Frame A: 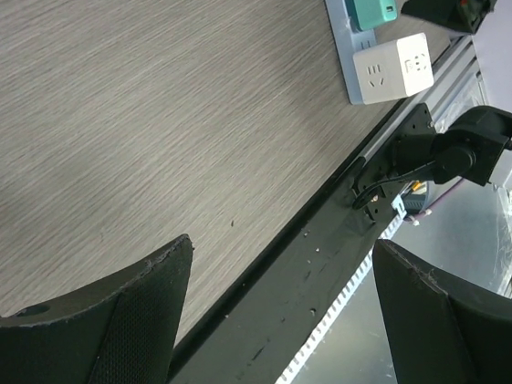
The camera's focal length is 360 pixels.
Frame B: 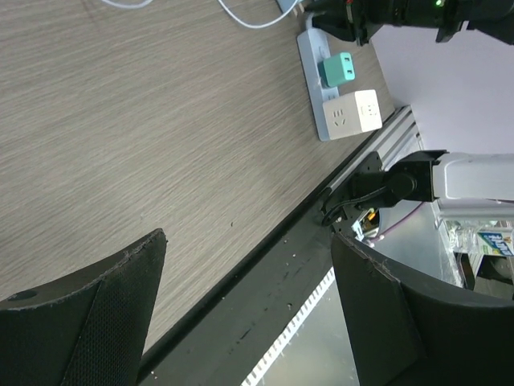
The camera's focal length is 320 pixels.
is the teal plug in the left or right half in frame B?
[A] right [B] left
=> [A]
